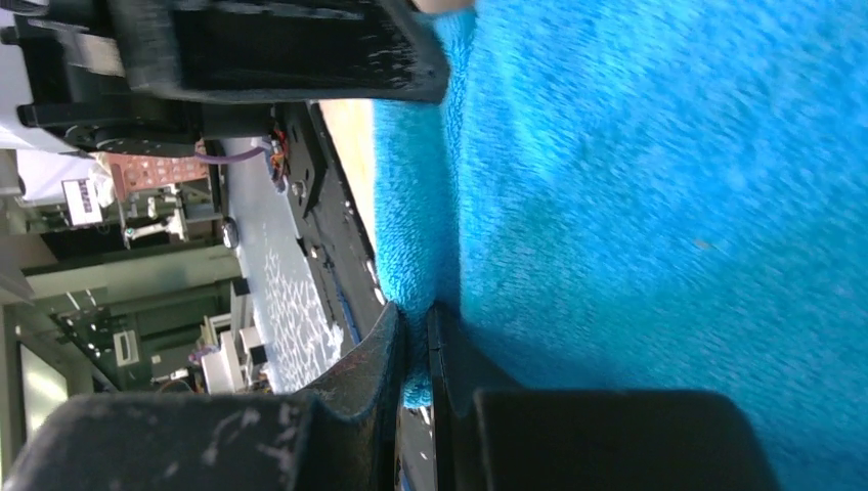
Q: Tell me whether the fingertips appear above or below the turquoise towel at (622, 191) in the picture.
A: Below.
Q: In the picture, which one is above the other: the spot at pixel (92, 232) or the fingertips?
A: The spot at pixel (92, 232).
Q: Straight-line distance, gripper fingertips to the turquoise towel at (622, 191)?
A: Approximately 7.8 cm.
